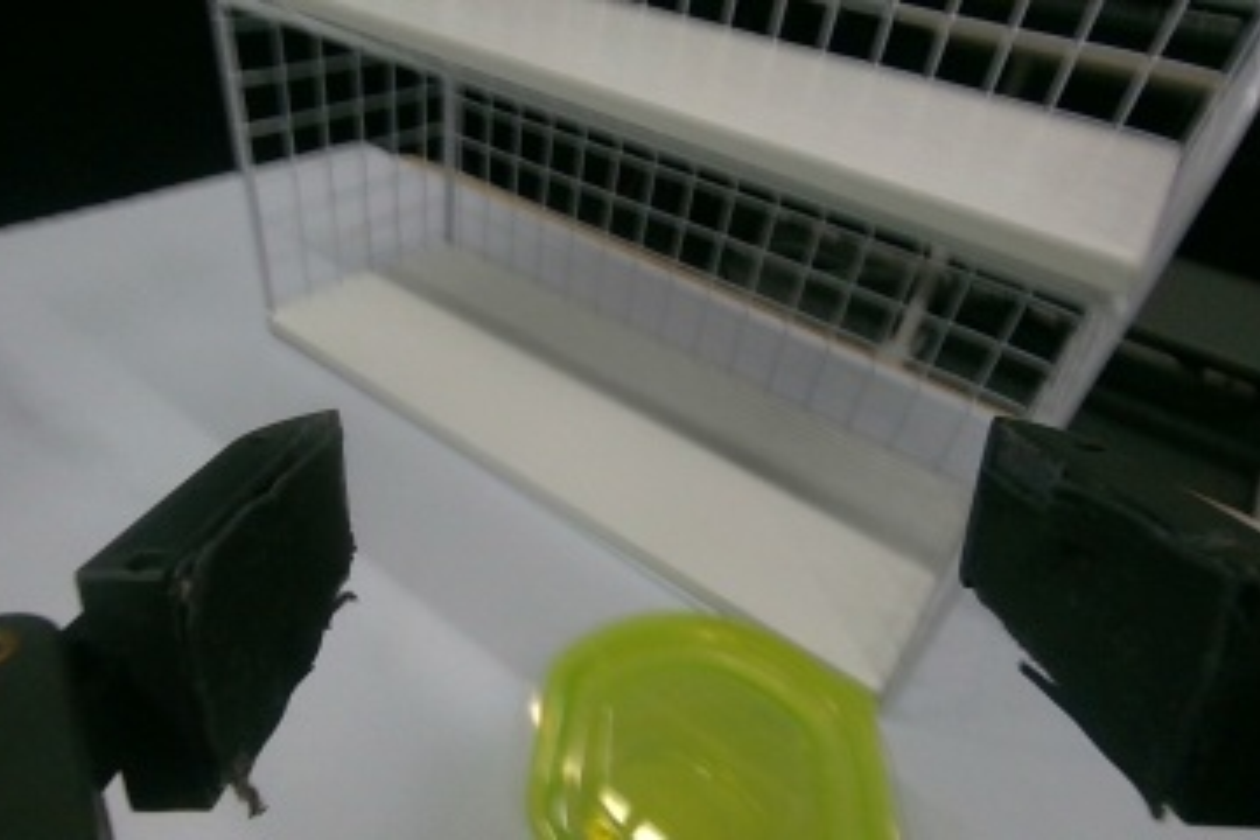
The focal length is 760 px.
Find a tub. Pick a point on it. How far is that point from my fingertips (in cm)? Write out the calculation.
Where the fingertips would meet: pixel (640, 463), depth ~ 11.2 cm
Tub: pixel (712, 750), depth ~ 22.8 cm
Forward = object depth - fingertip depth = 22.8 - 11.2 = 11.6 cm
Right of the fingertips ~ 3.1 cm
Down from the fingertips ~ 9.3 cm
Total distance = sqrt(forward**2 + right**2 + down**2) = sqrt(11.6**2 + 3.1**2 + 9.3**2) = 15.2 cm
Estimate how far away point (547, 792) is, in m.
0.211
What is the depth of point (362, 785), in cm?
26.1
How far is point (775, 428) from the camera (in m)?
0.425
